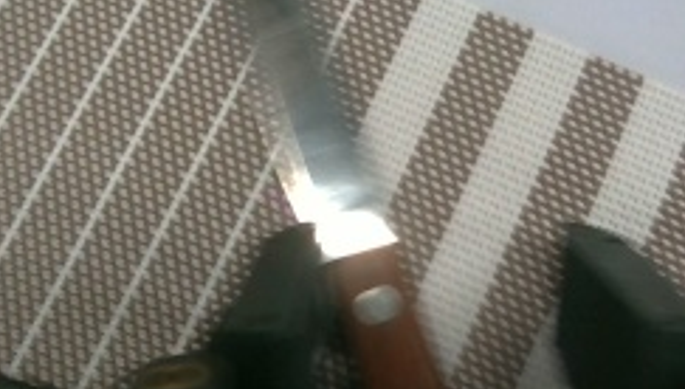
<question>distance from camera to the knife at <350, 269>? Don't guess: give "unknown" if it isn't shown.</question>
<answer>9.1 centimetres</answer>
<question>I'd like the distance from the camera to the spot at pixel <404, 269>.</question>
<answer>10.8 centimetres</answer>
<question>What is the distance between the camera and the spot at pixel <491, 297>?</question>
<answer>10.7 centimetres</answer>
